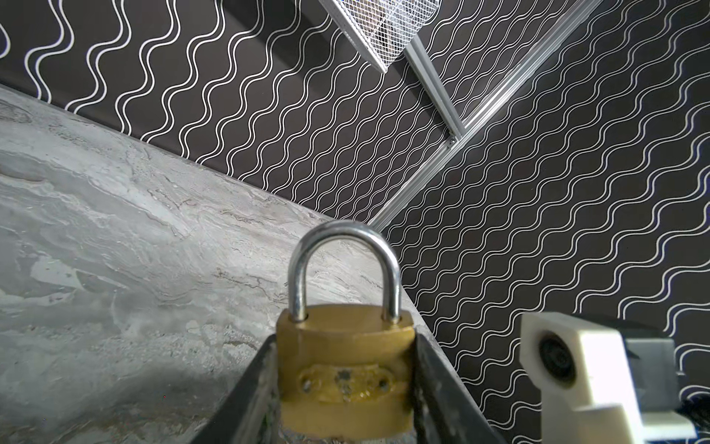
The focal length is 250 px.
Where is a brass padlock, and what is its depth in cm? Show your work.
Location: (346, 346)
Edges: (276, 330), (414, 330)
Size in pixels = 414 - 276 = 138 px
Physical size ≈ 4.6 cm
Distance = focal length × physical size / size in pixels = 250 × 4.6 / 138 = 8.3 cm
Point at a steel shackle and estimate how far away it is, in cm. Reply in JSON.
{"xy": [334, 230], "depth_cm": 8.1}
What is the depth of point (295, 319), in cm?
8.3
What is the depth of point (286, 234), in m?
0.46
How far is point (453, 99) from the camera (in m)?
0.67
